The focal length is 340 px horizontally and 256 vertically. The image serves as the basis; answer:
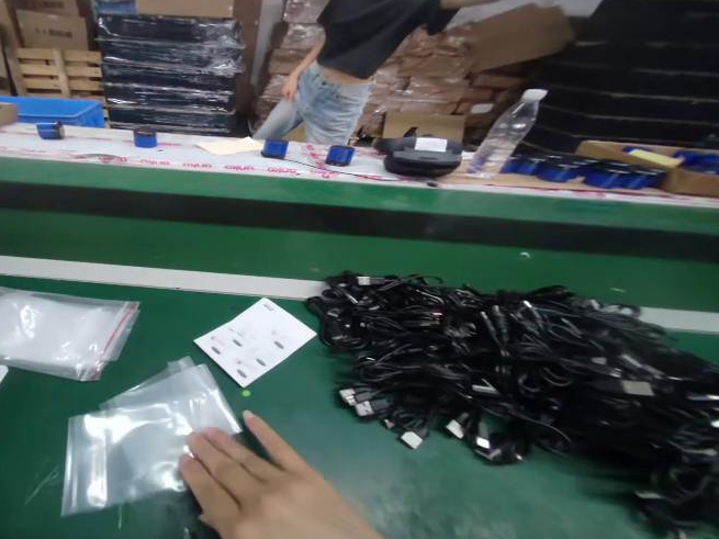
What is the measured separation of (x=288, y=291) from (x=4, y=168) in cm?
64.9

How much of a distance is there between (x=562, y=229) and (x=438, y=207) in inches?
7.77

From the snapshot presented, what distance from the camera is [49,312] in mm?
262

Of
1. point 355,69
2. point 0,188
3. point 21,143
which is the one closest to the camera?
point 0,188

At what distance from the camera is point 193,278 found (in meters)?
0.384

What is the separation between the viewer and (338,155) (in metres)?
0.841

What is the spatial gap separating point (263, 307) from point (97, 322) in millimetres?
173

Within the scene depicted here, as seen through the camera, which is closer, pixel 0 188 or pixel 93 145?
pixel 0 188

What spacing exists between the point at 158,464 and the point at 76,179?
600mm

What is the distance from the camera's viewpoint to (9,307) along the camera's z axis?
250mm

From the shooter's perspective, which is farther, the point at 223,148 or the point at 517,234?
the point at 223,148

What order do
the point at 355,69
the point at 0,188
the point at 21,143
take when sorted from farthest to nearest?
the point at 355,69, the point at 21,143, the point at 0,188

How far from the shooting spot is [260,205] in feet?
1.897

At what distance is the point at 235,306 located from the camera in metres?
0.373

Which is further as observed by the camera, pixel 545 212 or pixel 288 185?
pixel 545 212

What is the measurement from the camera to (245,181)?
2.167 feet

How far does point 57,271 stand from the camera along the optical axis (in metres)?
0.318

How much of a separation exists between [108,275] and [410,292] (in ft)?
1.144

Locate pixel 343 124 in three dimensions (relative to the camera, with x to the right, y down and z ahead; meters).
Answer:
(-0.047, -0.787, 1.442)

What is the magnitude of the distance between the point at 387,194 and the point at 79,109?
1.311 m

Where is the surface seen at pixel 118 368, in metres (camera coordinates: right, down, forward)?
(-0.205, 0.122, 0.266)

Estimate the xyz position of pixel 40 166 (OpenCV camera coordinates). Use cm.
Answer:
(-61.2, -27.2, 49.7)

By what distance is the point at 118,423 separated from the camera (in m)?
0.239
